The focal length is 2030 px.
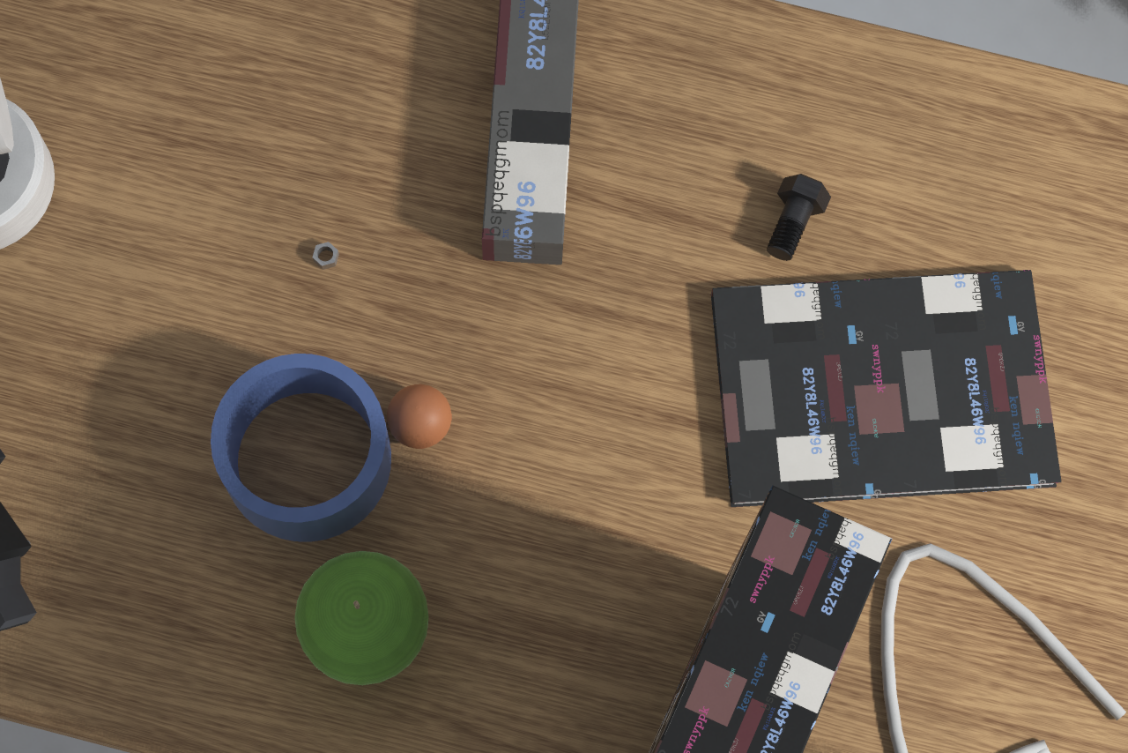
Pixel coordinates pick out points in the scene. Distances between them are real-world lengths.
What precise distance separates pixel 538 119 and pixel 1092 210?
32.2cm

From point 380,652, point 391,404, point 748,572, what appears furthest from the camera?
point 391,404

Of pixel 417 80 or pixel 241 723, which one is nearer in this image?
pixel 241 723

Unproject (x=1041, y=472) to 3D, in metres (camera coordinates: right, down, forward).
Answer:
(0.260, 0.052, 1.106)

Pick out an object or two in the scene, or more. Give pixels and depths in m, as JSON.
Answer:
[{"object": "nut", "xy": [322, 249], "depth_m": 1.143}]

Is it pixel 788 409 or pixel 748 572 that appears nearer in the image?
pixel 748 572

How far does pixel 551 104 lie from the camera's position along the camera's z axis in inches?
44.75

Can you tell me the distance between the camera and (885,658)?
108.0cm

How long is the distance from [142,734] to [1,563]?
0.752 ft

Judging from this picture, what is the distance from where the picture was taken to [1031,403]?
3.666 feet

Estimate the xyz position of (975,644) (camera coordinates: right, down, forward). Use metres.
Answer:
(0.220, 0.143, 1.090)

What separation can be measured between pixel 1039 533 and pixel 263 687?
42.7 centimetres

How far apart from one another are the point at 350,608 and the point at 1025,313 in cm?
41.0

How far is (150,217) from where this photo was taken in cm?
115.0

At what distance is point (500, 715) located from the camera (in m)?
1.074

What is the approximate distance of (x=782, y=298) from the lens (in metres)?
1.132

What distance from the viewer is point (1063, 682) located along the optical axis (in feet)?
3.560

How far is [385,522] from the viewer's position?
3.616 feet
